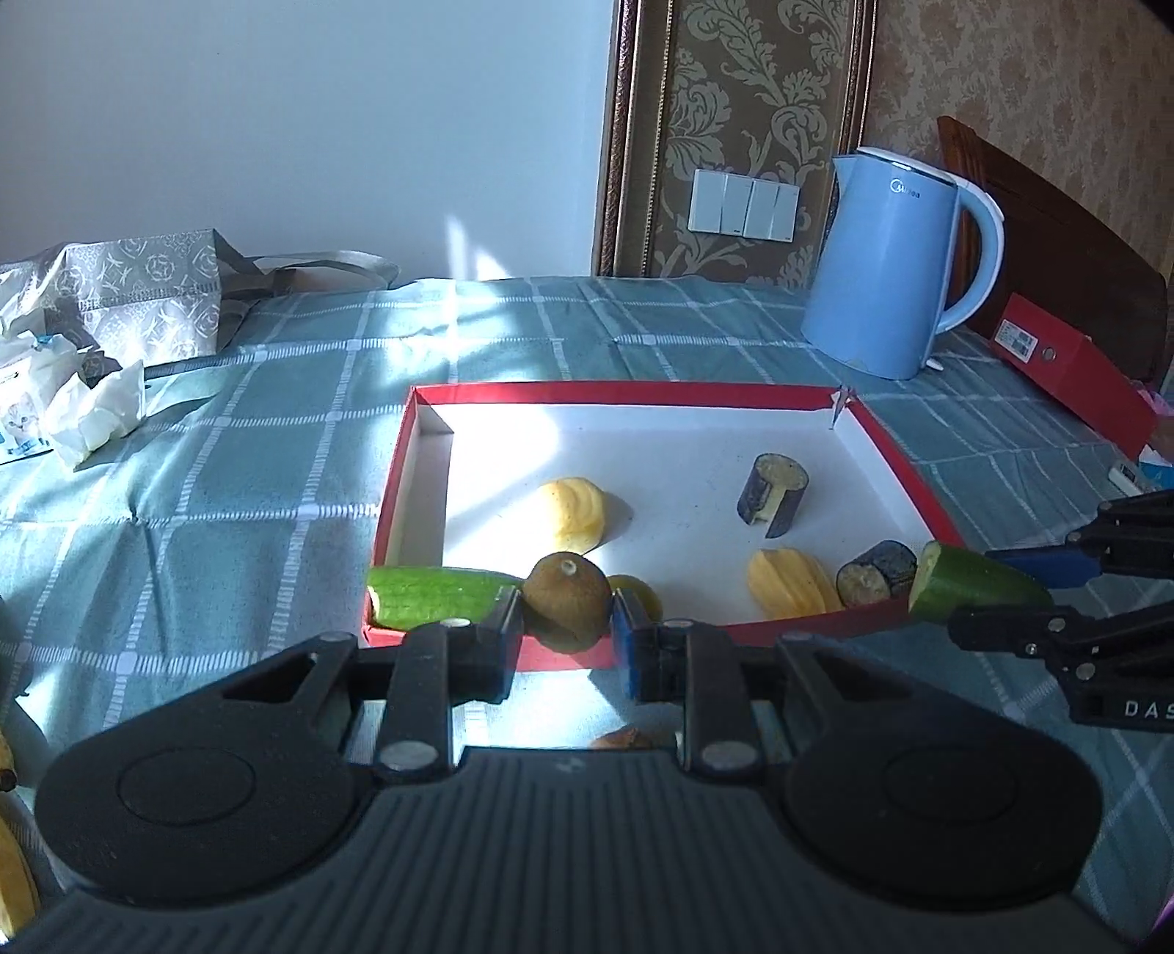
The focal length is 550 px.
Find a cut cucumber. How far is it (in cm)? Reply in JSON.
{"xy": [952, 577], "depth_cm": 17.1}
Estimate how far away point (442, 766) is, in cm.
5.7
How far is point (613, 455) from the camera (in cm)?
34.5
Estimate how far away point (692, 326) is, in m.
0.538
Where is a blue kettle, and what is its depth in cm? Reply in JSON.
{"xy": [878, 310], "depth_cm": 47.8}
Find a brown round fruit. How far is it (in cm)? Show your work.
Position in the image: (564, 591)
Edges: (566, 552), (566, 652)
Span in the image = 652 − 552 = 100 px
Real span ≈ 2.8 cm
Depth = focal length × real span ÷ span in the image = 550 × 2.8 ÷ 100 = 15.4 cm
